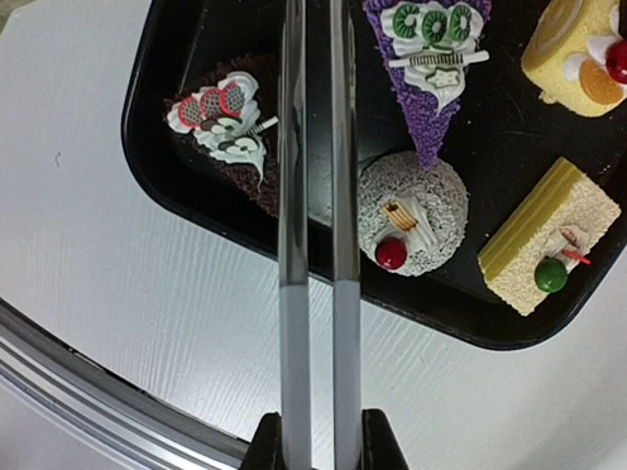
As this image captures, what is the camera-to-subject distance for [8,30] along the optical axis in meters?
0.21

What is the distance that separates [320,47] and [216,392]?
0.23 metres

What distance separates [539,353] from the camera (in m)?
0.23

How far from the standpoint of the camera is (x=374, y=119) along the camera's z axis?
0.624 ft

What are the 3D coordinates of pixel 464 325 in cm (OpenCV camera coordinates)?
(7.4, 4.5, 20.3)

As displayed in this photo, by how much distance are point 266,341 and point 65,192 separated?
6.24 inches

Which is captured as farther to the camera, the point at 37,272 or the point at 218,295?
the point at 37,272

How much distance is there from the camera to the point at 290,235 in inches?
3.19

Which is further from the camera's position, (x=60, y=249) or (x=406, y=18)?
(x=60, y=249)

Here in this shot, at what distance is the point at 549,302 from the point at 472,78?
117 millimetres

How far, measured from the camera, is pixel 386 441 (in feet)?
0.27

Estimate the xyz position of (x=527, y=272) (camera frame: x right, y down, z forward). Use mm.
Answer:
(92, 17, 171)

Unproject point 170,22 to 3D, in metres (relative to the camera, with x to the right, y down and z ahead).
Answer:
(-0.065, -0.095, 0.172)

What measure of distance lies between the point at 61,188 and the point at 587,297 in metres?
0.30

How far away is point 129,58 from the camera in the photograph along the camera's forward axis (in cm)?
20.1

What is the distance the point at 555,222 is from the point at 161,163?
0.607 feet

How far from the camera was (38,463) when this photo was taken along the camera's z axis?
42.3 cm

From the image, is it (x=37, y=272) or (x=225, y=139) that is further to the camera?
(x=37, y=272)

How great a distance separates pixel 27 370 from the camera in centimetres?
32.8

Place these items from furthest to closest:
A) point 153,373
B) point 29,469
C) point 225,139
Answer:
point 29,469, point 153,373, point 225,139

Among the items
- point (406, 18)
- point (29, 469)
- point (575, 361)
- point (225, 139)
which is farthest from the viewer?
point (29, 469)

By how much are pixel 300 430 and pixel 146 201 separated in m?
0.19

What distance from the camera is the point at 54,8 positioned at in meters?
0.20
